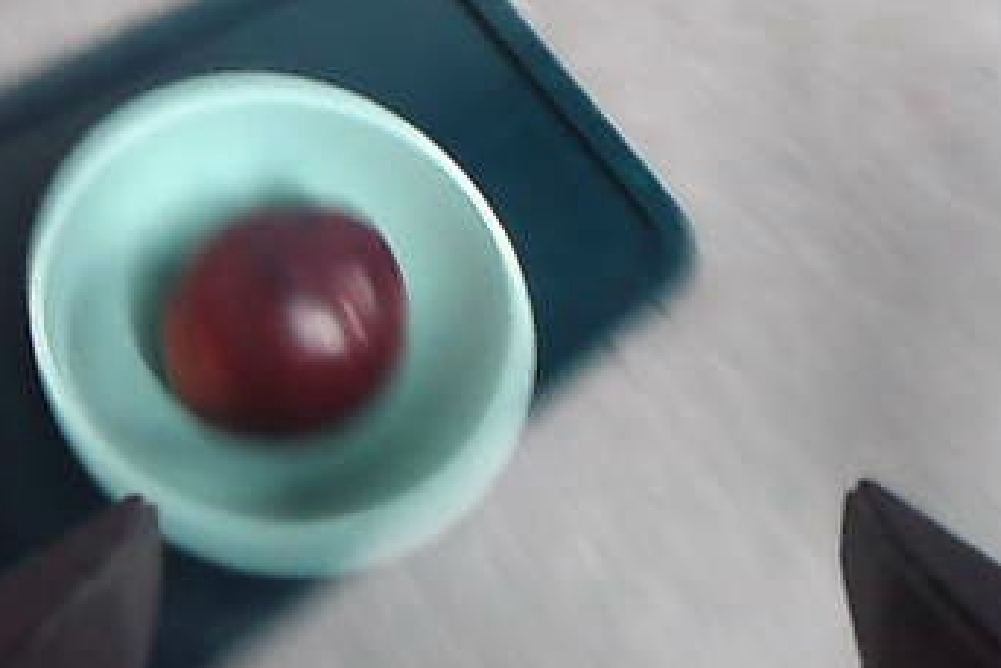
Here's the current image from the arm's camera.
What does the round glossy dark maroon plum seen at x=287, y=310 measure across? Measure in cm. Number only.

6.2

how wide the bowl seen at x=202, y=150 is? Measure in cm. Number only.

12.2

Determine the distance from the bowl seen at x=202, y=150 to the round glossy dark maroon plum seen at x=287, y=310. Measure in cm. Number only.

5.2

